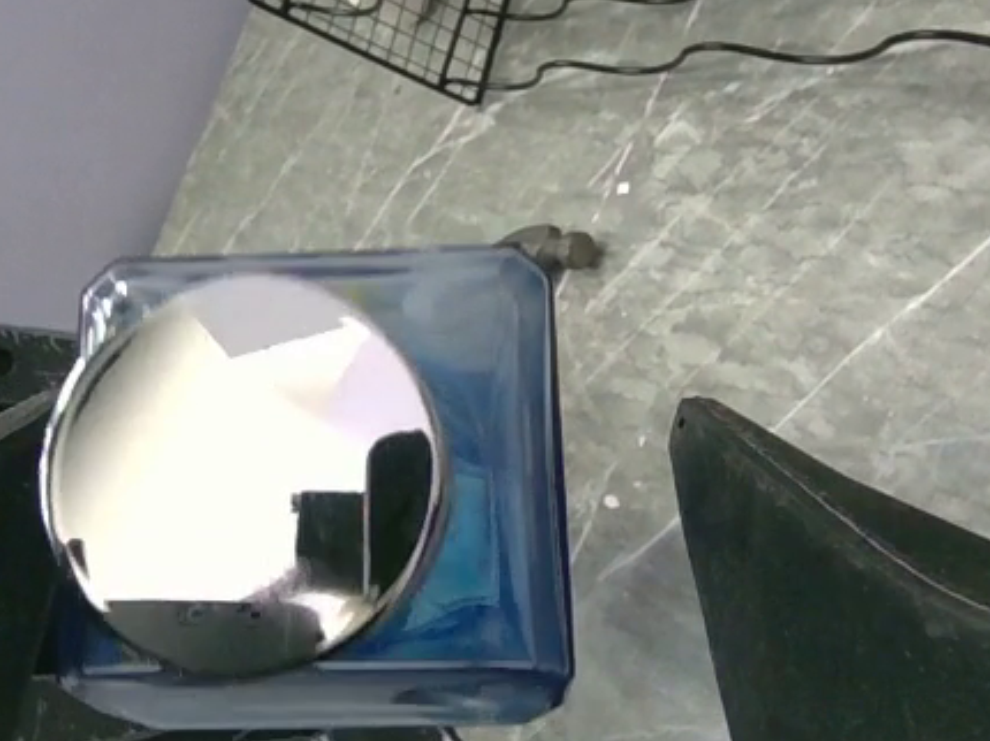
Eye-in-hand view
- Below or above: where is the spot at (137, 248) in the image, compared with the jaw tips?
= above
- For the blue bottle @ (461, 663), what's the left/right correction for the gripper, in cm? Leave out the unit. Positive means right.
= +1.1
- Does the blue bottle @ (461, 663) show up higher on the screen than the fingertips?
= no
